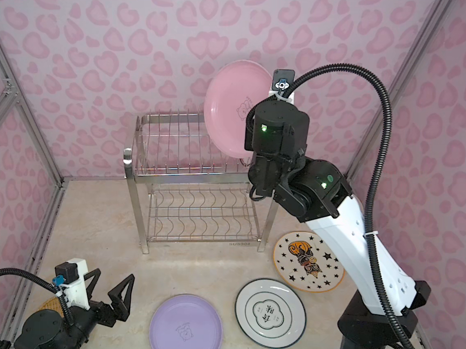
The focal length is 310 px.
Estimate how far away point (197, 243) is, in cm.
103.6
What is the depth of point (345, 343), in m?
0.56
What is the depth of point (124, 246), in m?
1.02
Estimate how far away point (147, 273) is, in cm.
97.5
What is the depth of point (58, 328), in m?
0.46
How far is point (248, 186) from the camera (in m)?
1.13
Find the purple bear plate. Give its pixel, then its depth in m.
(186, 331), 0.847 m
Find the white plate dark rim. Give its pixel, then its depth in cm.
(268, 311), 88.2 cm
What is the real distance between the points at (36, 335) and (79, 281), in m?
0.11
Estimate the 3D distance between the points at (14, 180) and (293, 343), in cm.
96.9
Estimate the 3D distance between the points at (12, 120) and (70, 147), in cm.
22.1
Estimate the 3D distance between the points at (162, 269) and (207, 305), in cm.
19.0
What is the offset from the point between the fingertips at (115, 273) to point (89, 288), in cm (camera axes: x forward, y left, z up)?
0.2, 5.7, -3.4
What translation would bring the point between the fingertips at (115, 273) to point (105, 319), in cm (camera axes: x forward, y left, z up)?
-8.6, -0.2, -6.6
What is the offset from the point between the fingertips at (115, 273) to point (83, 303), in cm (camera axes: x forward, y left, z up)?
-10.0, 3.5, -3.3
